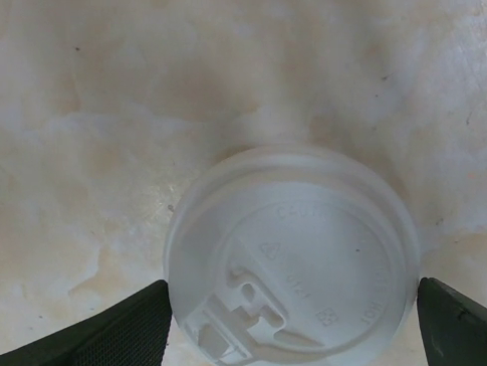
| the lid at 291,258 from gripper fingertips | 2.7 cm |
